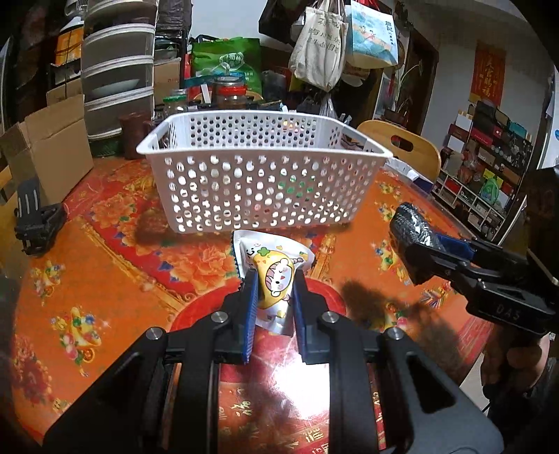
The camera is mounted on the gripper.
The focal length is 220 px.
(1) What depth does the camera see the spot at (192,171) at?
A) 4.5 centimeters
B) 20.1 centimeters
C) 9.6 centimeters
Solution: B
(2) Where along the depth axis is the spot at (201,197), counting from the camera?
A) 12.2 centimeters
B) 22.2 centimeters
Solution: B
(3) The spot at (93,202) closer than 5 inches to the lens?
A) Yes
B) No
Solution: B
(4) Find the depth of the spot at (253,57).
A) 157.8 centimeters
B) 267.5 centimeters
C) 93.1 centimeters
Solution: C
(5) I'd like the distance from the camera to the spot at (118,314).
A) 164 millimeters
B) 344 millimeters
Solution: A
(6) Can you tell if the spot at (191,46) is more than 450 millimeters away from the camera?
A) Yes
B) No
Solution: A
